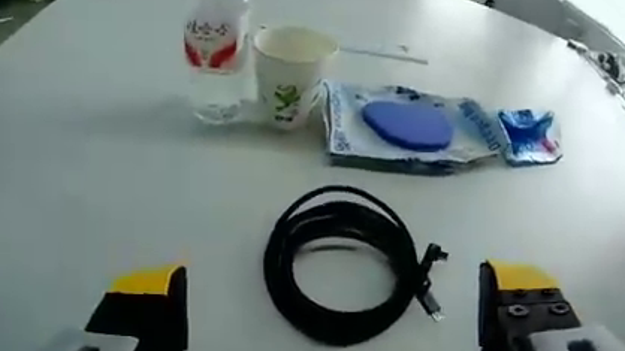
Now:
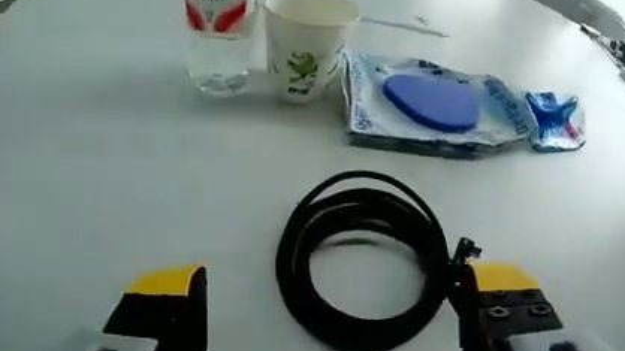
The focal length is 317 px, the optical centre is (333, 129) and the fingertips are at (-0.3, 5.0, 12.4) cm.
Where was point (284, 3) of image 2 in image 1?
[271, 42]
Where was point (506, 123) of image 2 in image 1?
[479, 141]
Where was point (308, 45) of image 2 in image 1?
[292, 79]
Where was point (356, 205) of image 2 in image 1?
[334, 216]
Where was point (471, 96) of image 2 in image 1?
[446, 118]
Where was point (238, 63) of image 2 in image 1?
[231, 95]
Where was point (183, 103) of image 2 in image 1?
[179, 129]
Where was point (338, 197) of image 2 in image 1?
[317, 210]
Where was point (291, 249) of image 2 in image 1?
[276, 255]
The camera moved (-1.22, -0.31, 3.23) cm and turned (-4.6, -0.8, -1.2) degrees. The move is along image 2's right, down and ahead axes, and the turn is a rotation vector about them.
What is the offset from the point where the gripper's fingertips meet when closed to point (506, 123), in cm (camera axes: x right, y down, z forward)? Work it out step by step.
Same point in image 1: (479, 141)
Lens distortion: too large to triangulate
Depth by eye ≈ 30.3 cm
Right of the camera ≈ 18.4 cm
Down from the camera ≈ -0.7 cm
From the fingertips = (right, down, depth) − fingertips = (18.4, -0.7, 30.3) − (-0.3, 5.0, 12.4) = (18.7, -5.7, 17.9) cm
If I closed now, would that point be between the fingertips? no
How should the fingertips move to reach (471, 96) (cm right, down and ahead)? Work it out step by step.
Same point in image 1: (446, 118)
Lens distortion: too large to triangulate
Depth by eye ≈ 32.4 cm
Right of the camera ≈ 15.2 cm
Down from the camera ≈ -3.7 cm
From the fingertips = (right, down, depth) − fingertips = (15.2, -3.7, 32.4) − (-0.3, 5.0, 12.4) = (15.5, -8.7, 20.0) cm
If I closed now, would that point be between the fingertips? no
